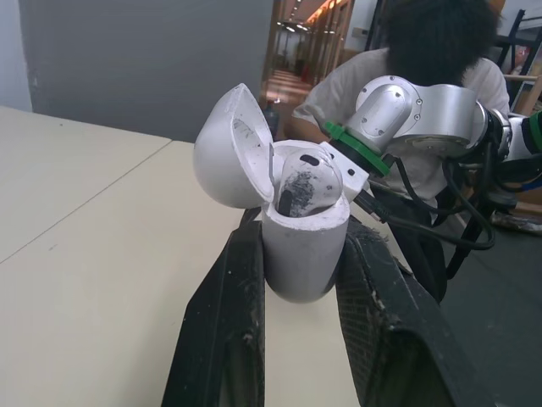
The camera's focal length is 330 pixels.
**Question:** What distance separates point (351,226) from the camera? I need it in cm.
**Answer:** Roughly 8.2 cm

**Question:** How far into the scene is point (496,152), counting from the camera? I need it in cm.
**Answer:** Roughly 31.5 cm

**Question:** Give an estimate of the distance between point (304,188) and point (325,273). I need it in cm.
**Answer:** Roughly 2.1 cm

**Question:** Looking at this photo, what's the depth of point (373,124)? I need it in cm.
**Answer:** Roughly 28.3 cm

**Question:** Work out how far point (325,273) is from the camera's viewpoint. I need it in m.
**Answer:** Roughly 0.078 m

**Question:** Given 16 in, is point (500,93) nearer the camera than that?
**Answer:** No

